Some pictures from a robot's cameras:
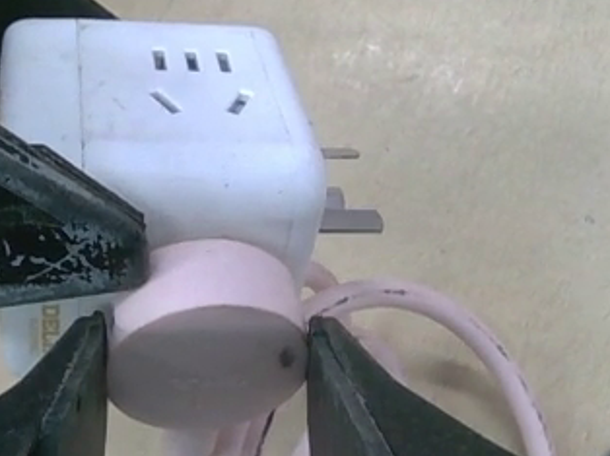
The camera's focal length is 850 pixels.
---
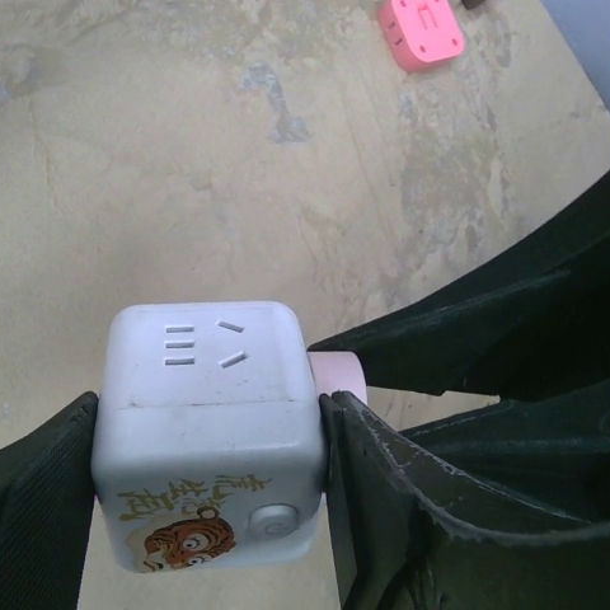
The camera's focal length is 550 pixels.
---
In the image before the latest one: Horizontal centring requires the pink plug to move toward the right.
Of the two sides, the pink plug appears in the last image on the right.
